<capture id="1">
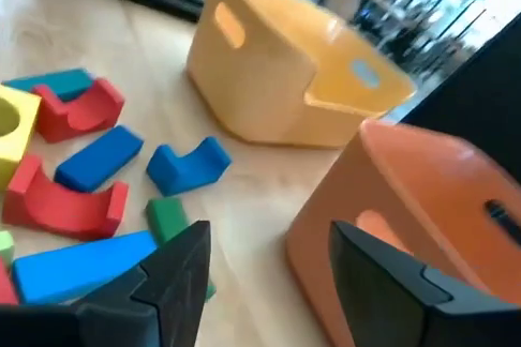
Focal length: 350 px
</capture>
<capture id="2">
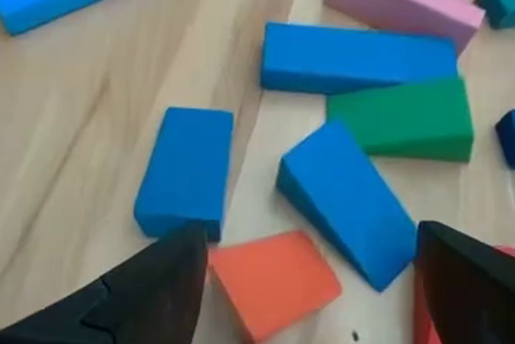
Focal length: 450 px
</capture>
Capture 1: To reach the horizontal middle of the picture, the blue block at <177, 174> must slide right.
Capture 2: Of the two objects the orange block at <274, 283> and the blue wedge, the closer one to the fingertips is the orange block.
